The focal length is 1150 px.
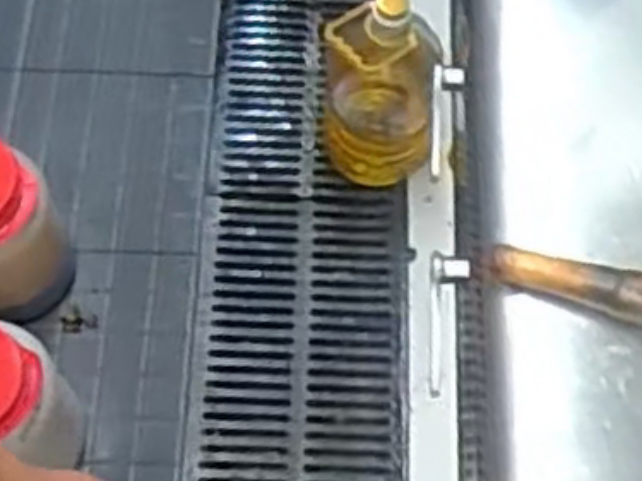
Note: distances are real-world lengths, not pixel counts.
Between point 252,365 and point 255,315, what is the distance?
0.235 ft

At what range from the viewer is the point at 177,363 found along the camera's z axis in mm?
1608

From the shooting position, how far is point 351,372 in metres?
1.610

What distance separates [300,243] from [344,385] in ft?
0.708

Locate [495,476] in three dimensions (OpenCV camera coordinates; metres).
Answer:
(0.113, 0.152, 0.749)

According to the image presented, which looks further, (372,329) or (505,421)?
(372,329)

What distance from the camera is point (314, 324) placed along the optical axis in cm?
162.9

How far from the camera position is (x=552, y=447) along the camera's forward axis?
0.731m

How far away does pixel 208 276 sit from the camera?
5.413 feet

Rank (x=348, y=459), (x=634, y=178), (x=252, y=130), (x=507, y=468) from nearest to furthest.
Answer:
(x=507, y=468) → (x=634, y=178) → (x=348, y=459) → (x=252, y=130)

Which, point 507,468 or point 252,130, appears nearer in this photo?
point 507,468

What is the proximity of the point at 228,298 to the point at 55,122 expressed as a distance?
1.280 ft

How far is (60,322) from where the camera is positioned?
1631 mm

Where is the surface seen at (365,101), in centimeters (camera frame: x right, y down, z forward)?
(6.6, -20.6, 170.1)

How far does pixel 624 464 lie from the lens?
2.359ft

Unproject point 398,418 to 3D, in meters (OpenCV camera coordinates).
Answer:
(0.105, 0.242, 1.580)

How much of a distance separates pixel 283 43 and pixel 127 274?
1.486 feet

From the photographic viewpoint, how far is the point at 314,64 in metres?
1.774

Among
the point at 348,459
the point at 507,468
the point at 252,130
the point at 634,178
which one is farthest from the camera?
the point at 252,130

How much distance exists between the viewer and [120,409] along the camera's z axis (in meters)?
1.582

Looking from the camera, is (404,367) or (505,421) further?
(404,367)

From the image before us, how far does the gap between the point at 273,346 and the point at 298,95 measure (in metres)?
0.404

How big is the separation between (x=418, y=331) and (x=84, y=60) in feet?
2.237
